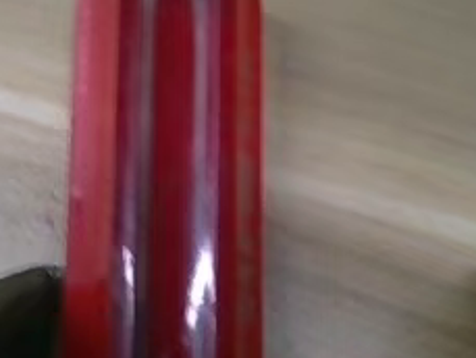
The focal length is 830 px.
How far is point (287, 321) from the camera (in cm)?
10.4
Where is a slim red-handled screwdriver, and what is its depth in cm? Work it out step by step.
Pixel: (161, 319)
Edge pixels: (63, 322), (262, 322)
Size in the image = 262 - 63 = 199 px
True size ≈ 2.2 cm
Depth = focal length * true size / size in the image = 830 * 2.2 / 199 = 9.2 cm
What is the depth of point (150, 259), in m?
0.089
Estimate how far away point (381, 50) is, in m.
0.113
